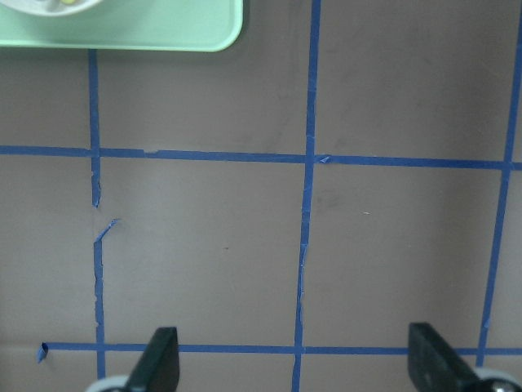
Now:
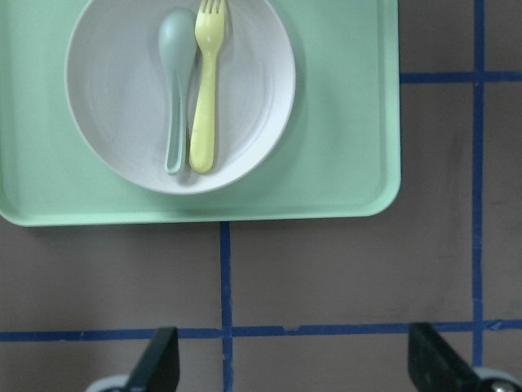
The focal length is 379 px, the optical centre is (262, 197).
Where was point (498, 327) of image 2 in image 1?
[327, 161]
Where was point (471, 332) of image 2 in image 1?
[303, 164]
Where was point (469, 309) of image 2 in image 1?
[303, 144]
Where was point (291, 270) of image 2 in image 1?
[151, 100]
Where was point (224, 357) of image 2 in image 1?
[93, 173]
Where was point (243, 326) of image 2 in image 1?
[109, 147]
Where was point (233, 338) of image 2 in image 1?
[100, 157]
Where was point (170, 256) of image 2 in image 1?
[45, 81]
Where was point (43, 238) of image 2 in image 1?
out of view
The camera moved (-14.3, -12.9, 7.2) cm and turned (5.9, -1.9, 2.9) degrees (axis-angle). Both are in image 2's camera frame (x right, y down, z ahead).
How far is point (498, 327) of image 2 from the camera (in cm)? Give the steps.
Match in image 1: (327, 161)
Lens distortion: small
Corrected for the turn = (327, 161) rotated by (-5.9, 1.9, -2.9) degrees = (339, 196)
Disparity in x = 339 - 498 = -159 px
Pixels from centre = 339 - 262 = 77 px
Depth = (focal length * move right - pixels from centre * move ahead) / disparity = (379 * (-14.3) - 77 * 7.2) / (-159) = (-5419.7 - 554.4) / (-159) = -5974.1 / (-159) = 37.6 cm
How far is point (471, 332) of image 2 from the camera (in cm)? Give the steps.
Match in image 1: (303, 164)
Lens distortion: small
Corrected for the turn = (303, 164) rotated by (-5.9, 1.9, -2.9) degrees = (315, 201)
Disparity in x = 315 - 471 = -156 px
Pixels from centre = 315 - 262 = 53 px
Depth = (focal length * move right - pixels from centre * move ahead) / disparity = (379 * (-14.3) - 53 * 7.2) / (-156) = (-5419.7 - 381.6) / (-156) = -5801.3 / (-156) = 37.2 cm
